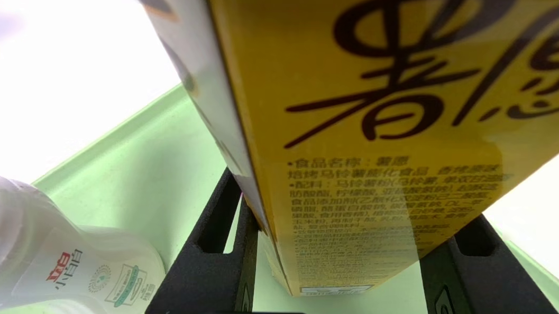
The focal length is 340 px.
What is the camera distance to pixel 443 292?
0.288 ft

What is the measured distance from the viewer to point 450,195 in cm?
6.8

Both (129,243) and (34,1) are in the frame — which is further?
(34,1)

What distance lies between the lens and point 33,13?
34.3cm

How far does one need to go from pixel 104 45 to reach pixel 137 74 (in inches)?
2.06

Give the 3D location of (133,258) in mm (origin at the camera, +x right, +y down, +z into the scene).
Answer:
(-72, 51, 175)

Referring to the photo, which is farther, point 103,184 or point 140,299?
point 103,184

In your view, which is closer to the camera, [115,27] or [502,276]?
[502,276]

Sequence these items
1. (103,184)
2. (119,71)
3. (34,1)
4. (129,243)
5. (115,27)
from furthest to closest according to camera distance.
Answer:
(34,1)
(115,27)
(119,71)
(103,184)
(129,243)

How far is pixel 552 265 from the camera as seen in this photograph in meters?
0.188

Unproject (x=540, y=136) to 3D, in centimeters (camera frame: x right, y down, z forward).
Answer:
(4.2, -0.3, 5.2)

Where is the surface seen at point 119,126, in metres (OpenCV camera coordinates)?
(-0.114, -0.022, 0.255)

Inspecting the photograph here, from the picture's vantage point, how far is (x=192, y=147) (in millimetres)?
251

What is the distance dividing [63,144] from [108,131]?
0.111 feet

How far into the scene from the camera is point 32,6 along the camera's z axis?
1.143 ft

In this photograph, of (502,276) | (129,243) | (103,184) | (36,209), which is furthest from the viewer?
(103,184)

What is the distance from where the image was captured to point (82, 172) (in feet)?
0.820

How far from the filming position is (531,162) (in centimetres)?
5.8

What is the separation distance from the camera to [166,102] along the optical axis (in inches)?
10.52

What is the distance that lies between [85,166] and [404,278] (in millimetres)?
226

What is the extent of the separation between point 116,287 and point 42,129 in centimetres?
17.6

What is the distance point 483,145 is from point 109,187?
241 millimetres

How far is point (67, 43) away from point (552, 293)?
0.408 m
